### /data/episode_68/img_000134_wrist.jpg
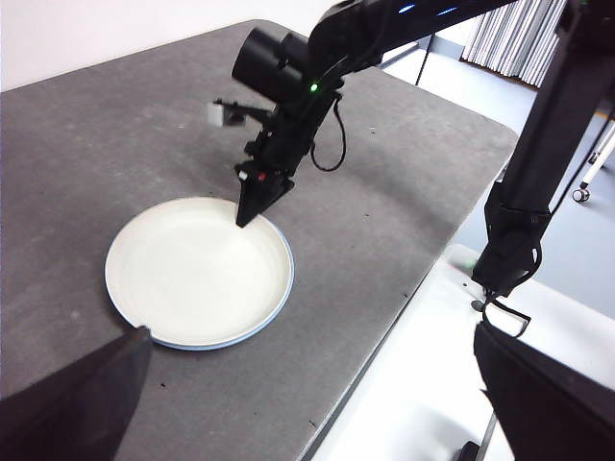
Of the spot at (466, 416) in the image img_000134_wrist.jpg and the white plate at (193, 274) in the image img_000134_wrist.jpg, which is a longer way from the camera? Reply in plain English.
My answer is the white plate at (193, 274) in the image img_000134_wrist.jpg.

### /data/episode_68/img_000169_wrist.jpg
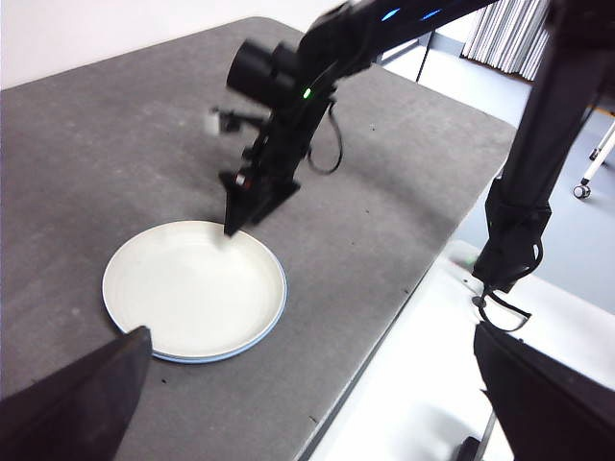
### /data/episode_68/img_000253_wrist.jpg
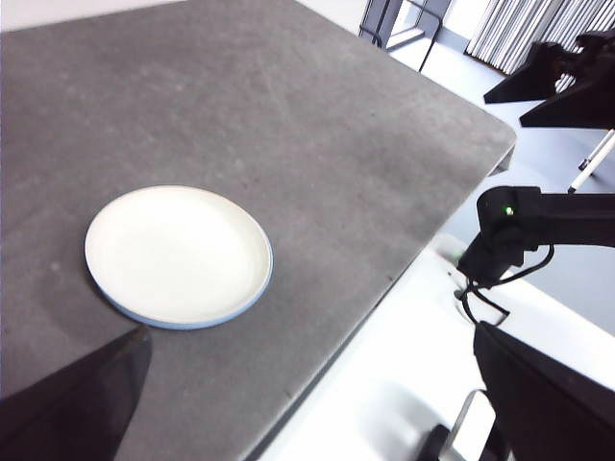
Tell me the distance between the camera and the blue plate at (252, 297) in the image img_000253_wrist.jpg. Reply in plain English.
Close to 50.7 centimetres.

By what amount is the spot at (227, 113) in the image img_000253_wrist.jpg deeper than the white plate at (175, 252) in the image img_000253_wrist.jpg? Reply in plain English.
I'd say 22.6 centimetres.

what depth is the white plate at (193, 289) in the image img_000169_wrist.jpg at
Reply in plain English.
The depth is 53.8 centimetres.

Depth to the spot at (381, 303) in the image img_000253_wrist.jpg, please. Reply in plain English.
Maybe 56.6 centimetres.

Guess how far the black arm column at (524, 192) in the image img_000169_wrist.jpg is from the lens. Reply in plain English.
Maybe 53.7 centimetres.

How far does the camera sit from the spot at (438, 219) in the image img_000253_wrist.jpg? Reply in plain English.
I'd estimate 71.2 centimetres.

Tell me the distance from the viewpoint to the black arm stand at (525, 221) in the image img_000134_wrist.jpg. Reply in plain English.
Its depth is about 54.0 centimetres.

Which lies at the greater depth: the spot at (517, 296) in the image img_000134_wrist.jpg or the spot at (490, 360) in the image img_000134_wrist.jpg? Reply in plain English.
The spot at (517, 296) in the image img_000134_wrist.jpg is deeper.

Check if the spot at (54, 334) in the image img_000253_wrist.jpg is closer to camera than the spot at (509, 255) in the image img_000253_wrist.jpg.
yes

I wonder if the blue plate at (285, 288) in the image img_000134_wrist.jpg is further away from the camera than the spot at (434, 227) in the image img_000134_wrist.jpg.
no

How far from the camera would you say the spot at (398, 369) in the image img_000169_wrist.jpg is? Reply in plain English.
That's 50.9 centimetres.

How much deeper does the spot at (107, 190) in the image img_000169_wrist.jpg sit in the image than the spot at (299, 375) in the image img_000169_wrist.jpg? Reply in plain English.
Close to 15.6 centimetres.

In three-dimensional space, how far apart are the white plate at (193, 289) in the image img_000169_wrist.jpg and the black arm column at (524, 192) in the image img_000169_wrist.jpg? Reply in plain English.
Roughly 42.3 centimetres.

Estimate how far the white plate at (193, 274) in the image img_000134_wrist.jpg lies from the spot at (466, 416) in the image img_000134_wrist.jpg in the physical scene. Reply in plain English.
Around 36.0 centimetres.

